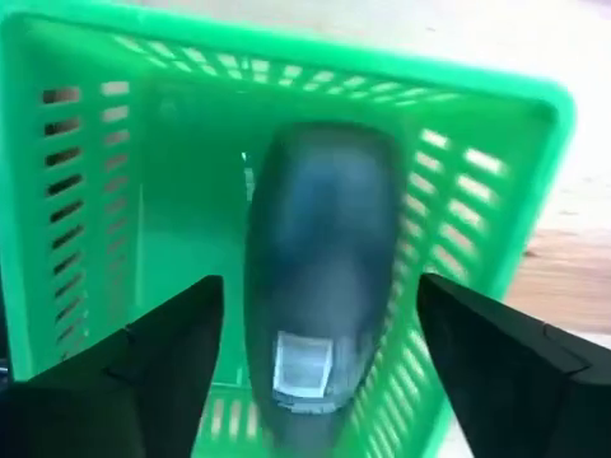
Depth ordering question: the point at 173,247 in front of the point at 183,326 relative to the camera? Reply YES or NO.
NO

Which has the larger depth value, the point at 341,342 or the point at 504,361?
the point at 341,342

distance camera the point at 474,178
about 10.9 cm

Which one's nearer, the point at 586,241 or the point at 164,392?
the point at 164,392

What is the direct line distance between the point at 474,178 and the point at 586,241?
about 8.9 cm

